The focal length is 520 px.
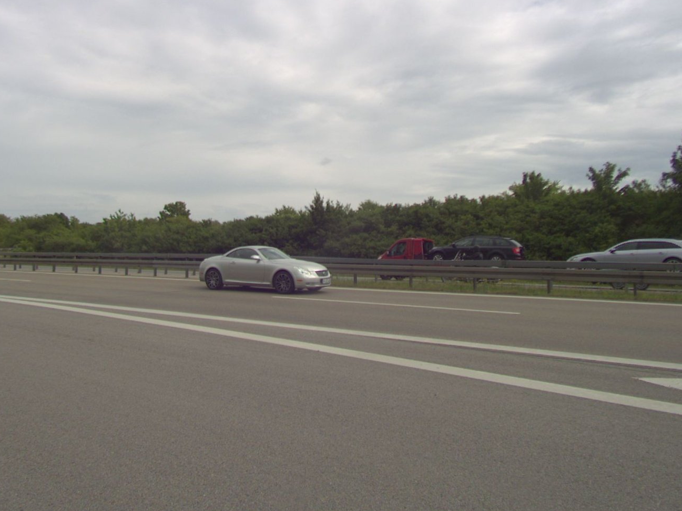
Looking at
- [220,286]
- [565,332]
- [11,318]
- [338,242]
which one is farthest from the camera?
[338,242]

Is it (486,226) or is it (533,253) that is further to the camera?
(486,226)

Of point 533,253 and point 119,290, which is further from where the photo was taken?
point 533,253

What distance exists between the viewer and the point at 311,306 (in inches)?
476

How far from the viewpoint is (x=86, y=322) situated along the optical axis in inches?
365

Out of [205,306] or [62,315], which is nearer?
[62,315]

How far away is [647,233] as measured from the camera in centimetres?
3369

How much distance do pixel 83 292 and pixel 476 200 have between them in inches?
1240

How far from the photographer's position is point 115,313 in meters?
10.4

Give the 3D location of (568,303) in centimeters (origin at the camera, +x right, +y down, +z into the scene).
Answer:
(527, 108, 1323)

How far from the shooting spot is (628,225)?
34125 millimetres

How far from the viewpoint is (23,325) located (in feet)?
29.1

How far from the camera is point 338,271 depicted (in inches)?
857

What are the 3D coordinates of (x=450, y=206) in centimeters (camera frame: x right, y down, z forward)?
(796, -357, 4007)

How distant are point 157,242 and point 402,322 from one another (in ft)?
148

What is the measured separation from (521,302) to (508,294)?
2.07 metres

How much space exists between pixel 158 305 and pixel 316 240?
29488 mm

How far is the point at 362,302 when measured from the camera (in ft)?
42.5

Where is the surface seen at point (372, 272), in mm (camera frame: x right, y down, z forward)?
(982, 523, 17706)

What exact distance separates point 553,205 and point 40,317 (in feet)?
107

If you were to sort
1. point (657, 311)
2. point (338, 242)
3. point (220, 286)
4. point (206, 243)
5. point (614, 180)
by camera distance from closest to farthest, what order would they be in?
point (657, 311)
point (220, 286)
point (614, 180)
point (338, 242)
point (206, 243)

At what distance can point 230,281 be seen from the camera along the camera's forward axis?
16.0 meters

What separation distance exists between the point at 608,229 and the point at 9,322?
31.8 m
